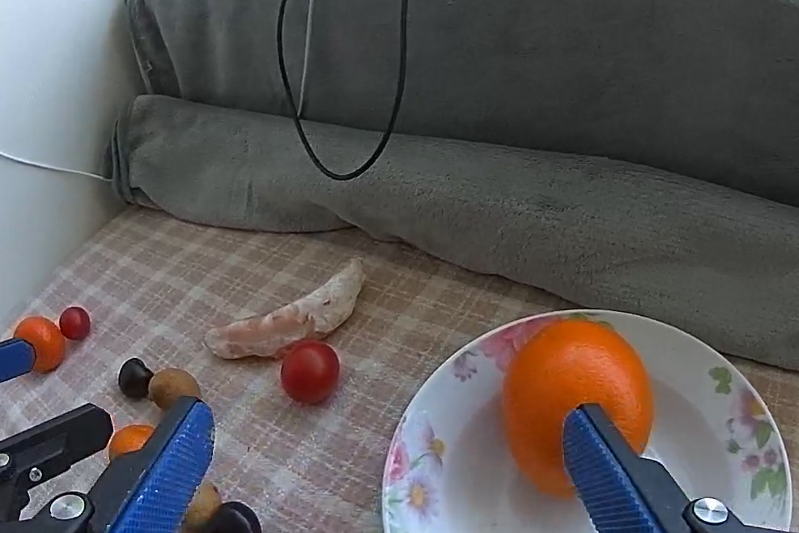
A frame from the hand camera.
When passing the dark fruit near (235, 526) over to the orange near (576, 361), does the object travel leftward in the photo?

no

Suppose the dark fruit near (235, 526) is pushed on its right side, camera view. Does it slide toward the orange near (576, 361)?

no

Scrolling through this picture from its upper end, which of the red tomato near (311, 368) or the dark fruit near (235, 526) do you come across first?

the red tomato

